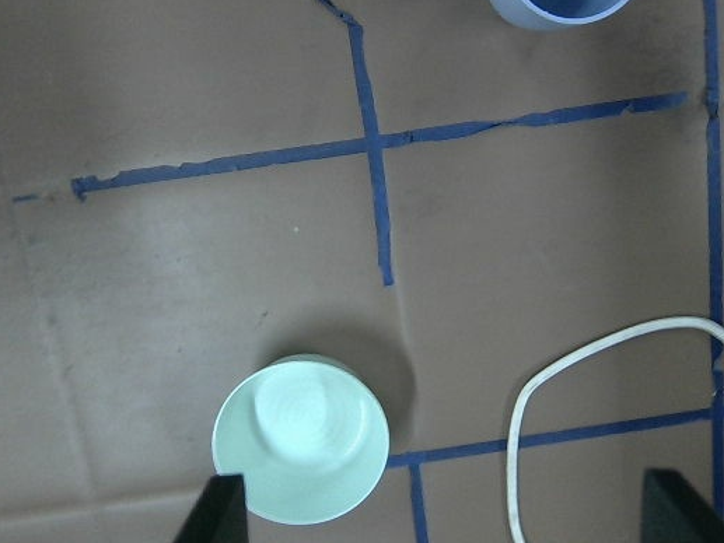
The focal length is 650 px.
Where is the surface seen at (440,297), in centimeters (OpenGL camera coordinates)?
(5.7, -1.9, -46.7)

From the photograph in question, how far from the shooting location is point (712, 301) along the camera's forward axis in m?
0.465

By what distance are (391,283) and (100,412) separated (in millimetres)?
236

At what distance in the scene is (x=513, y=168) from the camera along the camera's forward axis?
0.443 metres

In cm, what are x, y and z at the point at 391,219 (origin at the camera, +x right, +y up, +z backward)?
(2.1, 3.7, -45.3)

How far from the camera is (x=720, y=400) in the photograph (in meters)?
0.484

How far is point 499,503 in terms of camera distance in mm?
506

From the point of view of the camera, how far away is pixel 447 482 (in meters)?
0.502

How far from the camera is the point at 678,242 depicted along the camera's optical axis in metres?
0.454

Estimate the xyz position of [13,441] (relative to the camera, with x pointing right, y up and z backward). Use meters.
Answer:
(-0.259, -0.126, -0.499)

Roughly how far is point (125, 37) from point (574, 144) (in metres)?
0.309

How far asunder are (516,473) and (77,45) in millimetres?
436

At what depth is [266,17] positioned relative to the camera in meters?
0.422

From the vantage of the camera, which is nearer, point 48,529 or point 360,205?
point 360,205

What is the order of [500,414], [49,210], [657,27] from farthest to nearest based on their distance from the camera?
1. [500,414]
2. [49,210]
3. [657,27]

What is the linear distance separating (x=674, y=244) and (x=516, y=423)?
0.176m

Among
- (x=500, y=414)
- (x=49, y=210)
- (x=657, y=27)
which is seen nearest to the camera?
(x=657, y=27)

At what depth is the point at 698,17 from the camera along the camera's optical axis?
1.367 ft

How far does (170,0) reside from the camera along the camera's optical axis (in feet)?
1.379

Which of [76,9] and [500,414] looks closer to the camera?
[76,9]

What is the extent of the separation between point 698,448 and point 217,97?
44.3 centimetres

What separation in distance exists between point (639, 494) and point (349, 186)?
33.1 cm

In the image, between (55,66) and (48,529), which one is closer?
(55,66)
